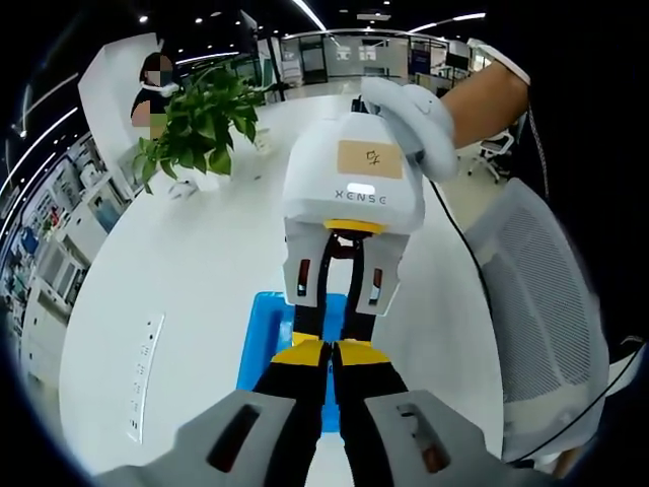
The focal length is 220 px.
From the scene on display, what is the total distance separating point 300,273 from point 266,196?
0.401 m

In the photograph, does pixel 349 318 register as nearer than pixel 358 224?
No

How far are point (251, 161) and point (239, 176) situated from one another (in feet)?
0.284

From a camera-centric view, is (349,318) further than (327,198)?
Yes

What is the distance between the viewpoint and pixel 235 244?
40.8cm

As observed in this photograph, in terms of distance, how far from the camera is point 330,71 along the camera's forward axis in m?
4.284

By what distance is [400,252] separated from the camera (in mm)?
143

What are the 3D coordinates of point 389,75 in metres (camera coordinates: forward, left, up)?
(4.181, -1.611, 4.468)

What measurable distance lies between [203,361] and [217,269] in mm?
178

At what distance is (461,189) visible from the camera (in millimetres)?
1593

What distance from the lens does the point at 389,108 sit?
0.254ft

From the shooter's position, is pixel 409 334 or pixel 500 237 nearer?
pixel 409 334

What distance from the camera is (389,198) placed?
0.076 m

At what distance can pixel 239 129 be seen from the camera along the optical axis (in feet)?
1.485

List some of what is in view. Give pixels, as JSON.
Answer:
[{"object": "mesh office chair", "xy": [548, 305]}]

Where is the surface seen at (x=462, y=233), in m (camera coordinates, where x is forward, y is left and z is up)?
(0.370, -0.269, 0.022)

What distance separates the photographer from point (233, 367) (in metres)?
0.249

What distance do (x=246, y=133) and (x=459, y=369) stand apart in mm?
675
